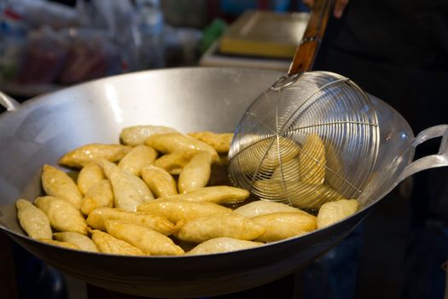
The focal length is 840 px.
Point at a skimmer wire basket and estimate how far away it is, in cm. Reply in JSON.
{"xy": [306, 142], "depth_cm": 111.0}
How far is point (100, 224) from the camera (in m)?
1.045
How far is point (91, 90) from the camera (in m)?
1.200
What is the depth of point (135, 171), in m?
1.144
